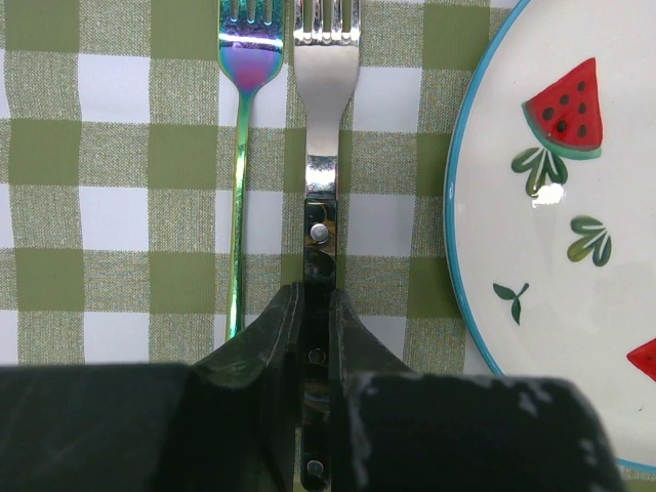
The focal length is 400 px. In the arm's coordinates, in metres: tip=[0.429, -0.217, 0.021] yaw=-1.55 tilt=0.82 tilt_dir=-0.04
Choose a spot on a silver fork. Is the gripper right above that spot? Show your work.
Silver fork: at (326, 45)
Going straight down, the gripper lands at: (319, 290)
Error right in the picture ≈ 0.003 m
Error up in the picture ≈ 0.089 m
Picture right, in the arm's axes = (cos(yaw), sin(yaw)) = (cos(-1.55), sin(-1.55)) = (0.021, -1.000)
Picture up, in the arm's axes = (-sin(yaw), cos(yaw)) = (1.000, 0.021)
Move = error right × picture right + error up × picture up = 0.003 × (0.021, -1.000) + 0.089 × (1.000, 0.021) = (0.089, -0.001) m
Target = tip + move = (0.429, -0.217) + (0.089, -0.001) = (0.518, -0.218) m
Distance to move = √(0.089² + (-0.001)²) = 0.089 m
Lined up (within 0.02 m)? 0.089 ≥ 0.02, so no
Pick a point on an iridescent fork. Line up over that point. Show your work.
Iridescent fork: at (249, 38)
Going straight down, the gripper lands at: (319, 290)
Error right in the picture ≈ -0.025 m
Error up in the picture ≈ 0.093 m
Picture right, in the arm's axes = (cos(yaw), sin(yaw)) = (cos(-1.55), sin(-1.55)) = (0.021, -1.000)
Picture up, in the arm's axes = (-sin(yaw), cos(yaw)) = (1.000, 0.021)
Move = error right × picture right + error up × picture up = -0.025 × (0.021, -1.000) + 0.093 × (1.000, 0.021) = (0.092, 0.027) m
Target = tip + move = (0.429, -0.217) + (0.092, 0.027) = (0.521, -0.190) m
Distance to move = √(0.092² + 0.027²) = 0.096 m
Lined up already (within 0.02 m)? 0.096 ≥ 0.02, so no
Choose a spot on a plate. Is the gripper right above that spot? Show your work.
Plate: at (549, 205)
Going straight down, the gripper lands at: (319, 290)
Error right in the picture ≈ 0.087 m
Error up in the picture ≈ 0.033 m
Picture right, in the arm's axes = (cos(yaw), sin(yaw)) = (cos(-1.55), sin(-1.55)) = (0.021, -1.000)
Picture up, in the arm's axes = (-sin(yaw), cos(yaw)) = (1.000, 0.021)
Move = error right × picture right + error up × picture up = 0.087 × (0.021, -1.000) + 0.033 × (1.000, 0.021) = (0.035, -0.086) m
Target = tip + move = (0.429, -0.217) + (0.035, -0.086) = (0.464, -0.303) m
Distance to move = √(0.035² + (-0.086)²) = 0.093 m
Lined up (within 0.02 m)? 0.093 ≥ 0.02, so no
